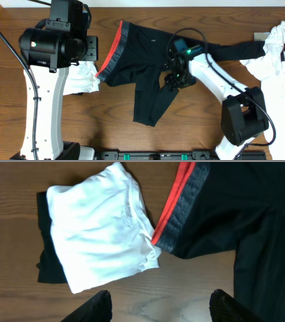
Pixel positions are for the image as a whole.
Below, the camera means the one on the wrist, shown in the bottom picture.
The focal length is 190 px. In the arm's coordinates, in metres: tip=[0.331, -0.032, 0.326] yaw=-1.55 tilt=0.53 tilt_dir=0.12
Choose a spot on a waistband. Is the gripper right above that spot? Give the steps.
Waistband: pixel (183, 197)
Going straight down, the gripper lands at: (169, 257)
Offset right in the picture ~ 0.031 m
Offset up in the picture ~ 0.134 m
Picture right, in the arm's axes = (cos(yaw), sin(yaw)) = (cos(-1.55), sin(-1.55)) = (0.021, -1.000)
Picture up, in the arm's axes = (-sin(yaw), cos(yaw)) = (1.000, 0.021)
Move = offset right * picture right + offset up * picture up = 0.031 * (0.021, -1.000) + 0.134 * (1.000, 0.021) = (0.135, -0.028) m
Target = tip + move = (0.331, -0.032) + (0.135, -0.028) = (0.466, -0.060) m
Length of the move = sqrt(0.135**2 + (-0.028)**2) = 0.138 m
Lined up (within 0.02 m)? 0.138 >= 0.02, so no
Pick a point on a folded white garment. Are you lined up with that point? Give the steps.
Folded white garment: pixel (99, 226)
Going straight down, the gripper lands at: (169, 257)
Offset right in the picture ~ -0.138 m
Offset up in the picture ~ 0.063 m
Picture right, in the arm's axes = (cos(yaw), sin(yaw)) = (cos(-1.55), sin(-1.55)) = (0.021, -1.000)
Picture up, in the arm's axes = (-sin(yaw), cos(yaw)) = (1.000, 0.021)
Move = offset right * picture right + offset up * picture up = -0.138 * (0.021, -1.000) + 0.063 * (1.000, 0.021) = (0.060, 0.139) m
Target = tip + move = (0.331, -0.032) + (0.060, 0.139) = (0.391, 0.107) m
Length of the move = sqrt(0.060**2 + 0.139**2) = 0.151 m
Lined up (within 0.02 m)? 0.151 >= 0.02, so no
